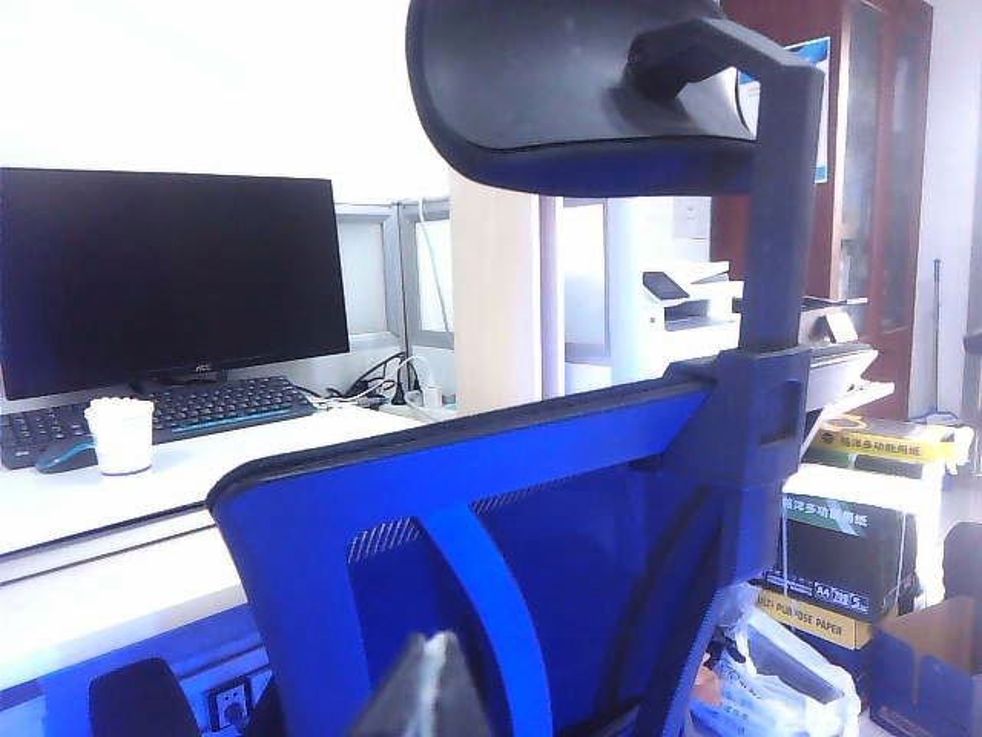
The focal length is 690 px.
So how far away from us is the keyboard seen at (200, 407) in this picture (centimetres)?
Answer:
109.2 centimetres
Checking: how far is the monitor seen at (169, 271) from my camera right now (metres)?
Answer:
1.128 metres
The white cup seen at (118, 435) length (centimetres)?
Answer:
9.5 centimetres
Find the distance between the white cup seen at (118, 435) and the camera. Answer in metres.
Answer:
0.854 metres
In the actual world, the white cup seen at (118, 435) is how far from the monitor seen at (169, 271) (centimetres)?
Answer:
37.0 centimetres
